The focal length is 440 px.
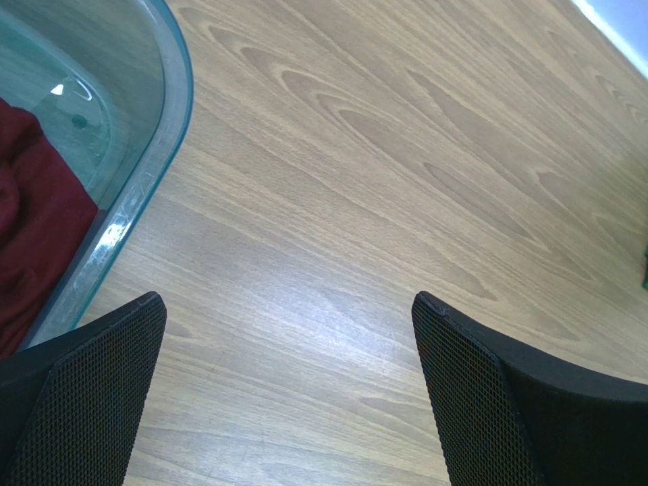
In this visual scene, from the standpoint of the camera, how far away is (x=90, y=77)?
0.924 ft

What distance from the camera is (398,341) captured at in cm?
37.8

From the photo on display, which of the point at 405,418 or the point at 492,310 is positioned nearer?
the point at 405,418

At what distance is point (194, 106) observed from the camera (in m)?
0.313

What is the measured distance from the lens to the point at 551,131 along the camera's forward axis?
50.3 centimetres

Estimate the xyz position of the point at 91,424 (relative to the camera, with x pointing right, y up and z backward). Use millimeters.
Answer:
(-53, -41, -97)

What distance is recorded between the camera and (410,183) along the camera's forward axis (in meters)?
0.400

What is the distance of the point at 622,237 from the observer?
0.548 metres

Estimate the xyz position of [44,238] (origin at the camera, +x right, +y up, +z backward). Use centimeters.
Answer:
(-14.8, 0.2, -22.4)

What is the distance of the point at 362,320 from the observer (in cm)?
36.3

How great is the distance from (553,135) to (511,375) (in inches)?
19.59

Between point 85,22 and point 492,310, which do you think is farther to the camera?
point 492,310

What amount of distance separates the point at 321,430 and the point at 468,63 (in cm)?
37.6

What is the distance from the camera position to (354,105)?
14.91 inches

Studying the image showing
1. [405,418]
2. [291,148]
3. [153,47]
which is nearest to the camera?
[153,47]

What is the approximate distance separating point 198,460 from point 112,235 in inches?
6.87

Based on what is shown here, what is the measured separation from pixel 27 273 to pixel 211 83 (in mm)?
183

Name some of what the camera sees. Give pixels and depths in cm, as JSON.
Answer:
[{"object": "translucent bluish tub", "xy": [165, 121], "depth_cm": 22.5}]
